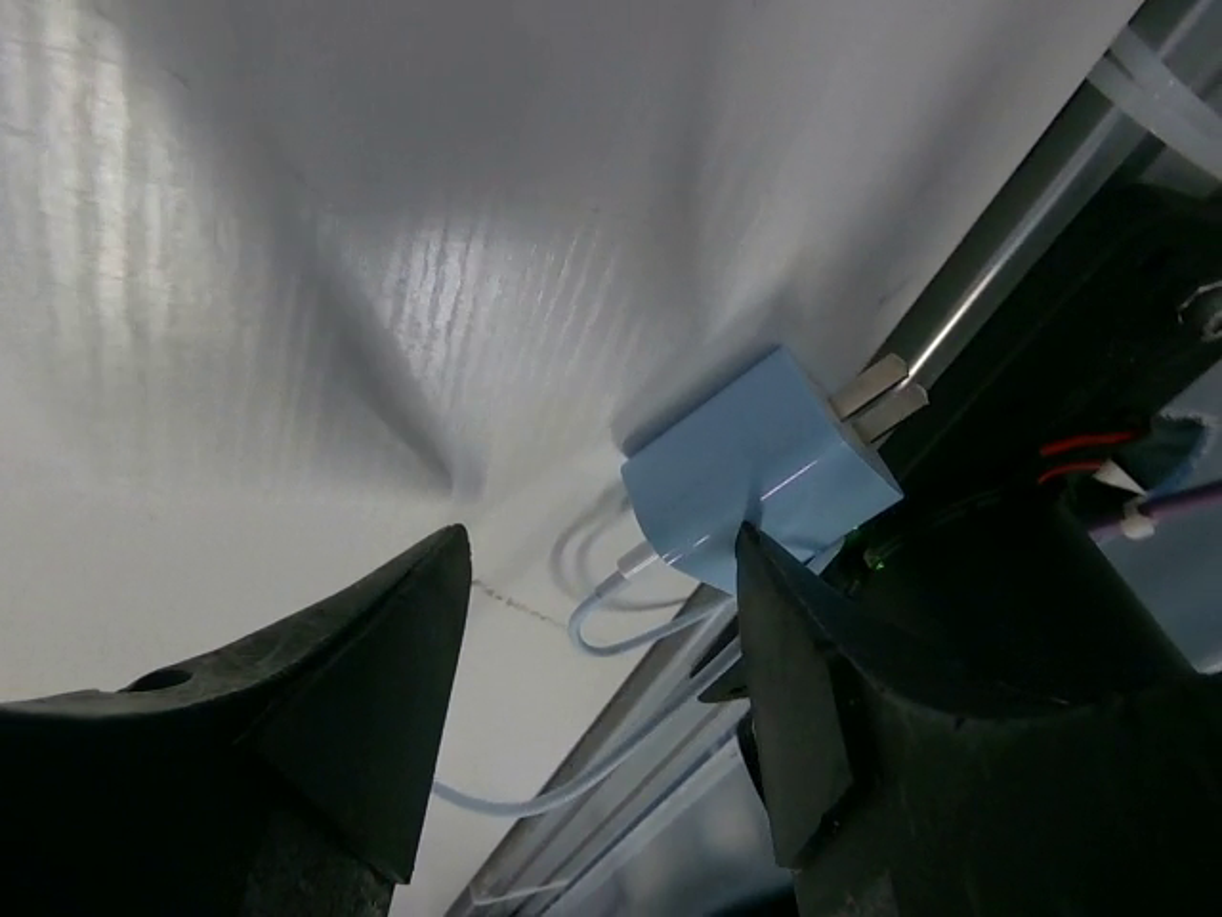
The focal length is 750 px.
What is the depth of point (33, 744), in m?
0.044
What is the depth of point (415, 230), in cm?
10.7
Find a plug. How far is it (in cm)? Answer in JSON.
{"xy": [778, 457], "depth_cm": 14.1}
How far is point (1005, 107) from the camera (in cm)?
11.9
